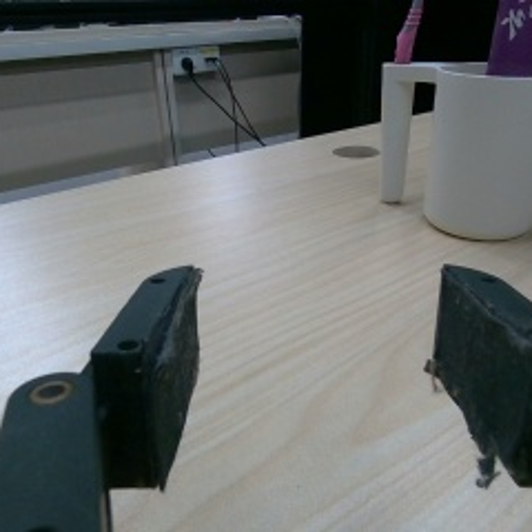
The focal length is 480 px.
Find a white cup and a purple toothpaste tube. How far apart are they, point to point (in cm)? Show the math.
White cup: at (499, 114), depth ≈ 26.0 cm
Purple toothpaste tube: at (515, 21), depth ≈ 26.4 cm
Offset in the image plane ≈ 5.4 cm
Depth offset = 26.4 − 26.0 = 0.4 cm
Straight-line distance = √(offset in the image plane² + depth offset²) = √(5.4² + 0.4²) = 5.4 cm
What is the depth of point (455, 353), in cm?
9.5
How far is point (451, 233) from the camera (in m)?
0.309
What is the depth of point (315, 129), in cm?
146.3
